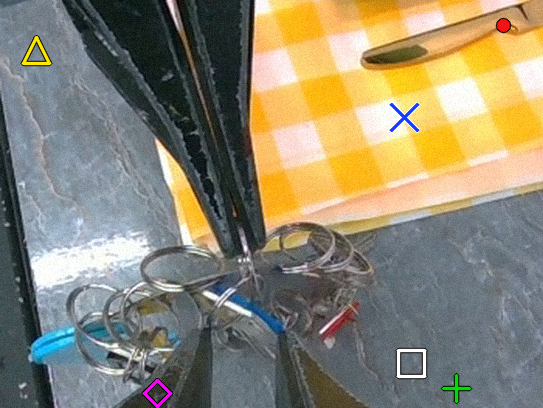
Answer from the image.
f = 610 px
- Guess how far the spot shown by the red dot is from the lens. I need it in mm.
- 396 millimetres
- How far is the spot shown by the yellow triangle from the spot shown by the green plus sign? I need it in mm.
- 313 millimetres
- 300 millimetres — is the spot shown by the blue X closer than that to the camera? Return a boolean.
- false
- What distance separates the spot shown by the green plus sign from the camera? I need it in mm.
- 323 millimetres
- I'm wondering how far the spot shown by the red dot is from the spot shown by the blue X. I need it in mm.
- 94 millimetres
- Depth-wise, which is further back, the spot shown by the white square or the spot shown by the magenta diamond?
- the spot shown by the white square
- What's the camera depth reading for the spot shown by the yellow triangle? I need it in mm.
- 371 millimetres
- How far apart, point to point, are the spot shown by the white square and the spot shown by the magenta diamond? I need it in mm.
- 249 millimetres
